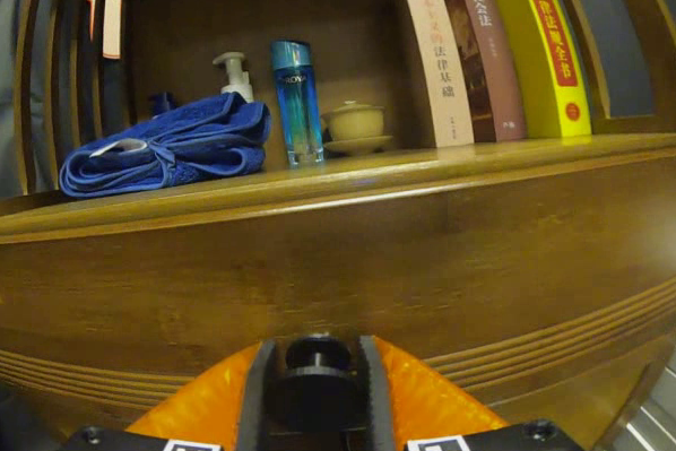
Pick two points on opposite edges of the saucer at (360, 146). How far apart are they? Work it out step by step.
Real size ≈ 8.0 cm
Edges: (326, 149), (388, 142)
Size in pixels = sqrt((388 - 326)^2 + (149 - 142)^2) = 62 px
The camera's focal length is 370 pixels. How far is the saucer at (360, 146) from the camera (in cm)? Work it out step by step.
Depth = focal length * real size / size in pixels = 370 * 8.0 / 62 = 47.7 cm
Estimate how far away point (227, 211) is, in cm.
17.5
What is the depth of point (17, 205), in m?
0.27
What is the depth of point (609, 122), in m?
0.25
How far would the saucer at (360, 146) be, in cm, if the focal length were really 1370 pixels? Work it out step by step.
Depth = focal length * real size / size in pixels = 1370 * 8.0 / 62 = 176.8 cm
